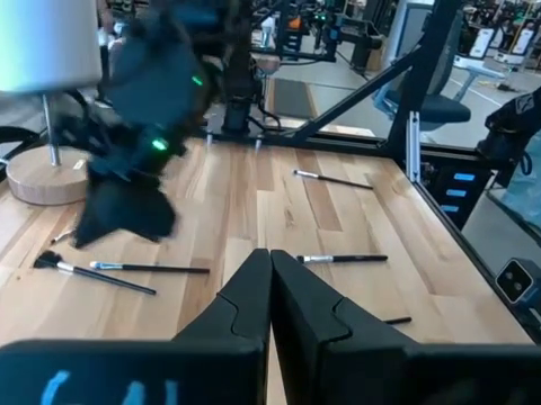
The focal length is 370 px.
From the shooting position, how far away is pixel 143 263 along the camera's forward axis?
1.454 feet

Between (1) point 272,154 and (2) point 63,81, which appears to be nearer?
(2) point 63,81

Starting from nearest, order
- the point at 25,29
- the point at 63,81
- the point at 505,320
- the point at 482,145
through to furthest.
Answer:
the point at 25,29
the point at 63,81
the point at 505,320
the point at 482,145

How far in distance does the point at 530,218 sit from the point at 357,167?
7.719 ft

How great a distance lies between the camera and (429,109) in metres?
2.545

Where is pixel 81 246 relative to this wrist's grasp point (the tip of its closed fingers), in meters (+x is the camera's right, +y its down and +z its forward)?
(-0.197, 0.026, 0.252)

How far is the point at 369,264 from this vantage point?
20.24 inches

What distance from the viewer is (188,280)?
432mm

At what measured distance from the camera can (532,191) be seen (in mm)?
2534

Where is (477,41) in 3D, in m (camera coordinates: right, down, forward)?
(2.310, -1.816, 4.265)

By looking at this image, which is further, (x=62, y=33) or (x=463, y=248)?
(x=463, y=248)

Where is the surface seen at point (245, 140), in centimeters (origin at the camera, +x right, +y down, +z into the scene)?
(-5.7, -13.7, 80.2)

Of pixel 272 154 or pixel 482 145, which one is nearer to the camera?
pixel 272 154

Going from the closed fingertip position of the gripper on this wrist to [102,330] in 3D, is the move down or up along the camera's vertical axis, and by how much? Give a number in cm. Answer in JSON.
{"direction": "down", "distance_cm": 11.0}

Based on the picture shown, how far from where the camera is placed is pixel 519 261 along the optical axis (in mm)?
477

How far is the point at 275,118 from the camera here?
88.2 cm

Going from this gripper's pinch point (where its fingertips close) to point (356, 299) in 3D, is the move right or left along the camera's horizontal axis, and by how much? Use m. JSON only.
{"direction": "right", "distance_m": 0.103}

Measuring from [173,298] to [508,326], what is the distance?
1.312ft

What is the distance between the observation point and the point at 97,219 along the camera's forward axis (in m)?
0.269

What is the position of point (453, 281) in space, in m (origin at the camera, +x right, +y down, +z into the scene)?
(0.247, 0.108, 0.512)

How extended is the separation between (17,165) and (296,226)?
0.438m

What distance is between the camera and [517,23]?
421.2 cm

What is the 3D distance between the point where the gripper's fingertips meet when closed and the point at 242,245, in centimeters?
40.0

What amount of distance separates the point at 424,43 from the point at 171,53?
0.644 m

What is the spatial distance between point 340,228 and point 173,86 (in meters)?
0.398

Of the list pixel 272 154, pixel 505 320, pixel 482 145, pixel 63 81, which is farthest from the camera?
pixel 482 145

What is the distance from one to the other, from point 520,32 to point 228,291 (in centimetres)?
530.8
